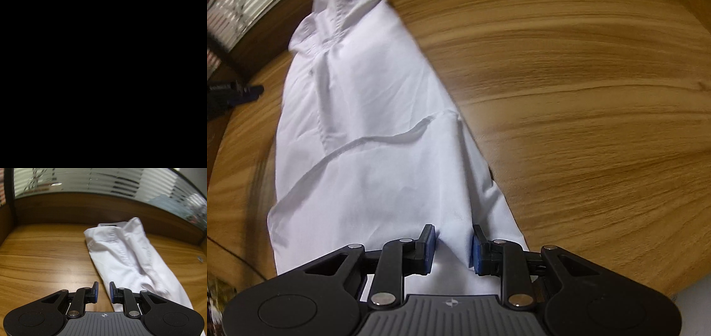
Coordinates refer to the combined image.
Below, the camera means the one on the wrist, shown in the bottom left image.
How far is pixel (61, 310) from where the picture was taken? approx. 6.5 centimeters
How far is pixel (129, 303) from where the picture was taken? approx. 7.1 centimeters
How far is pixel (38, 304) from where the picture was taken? approx. 5.9 centimeters
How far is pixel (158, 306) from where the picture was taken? approx. 6.0 centimeters
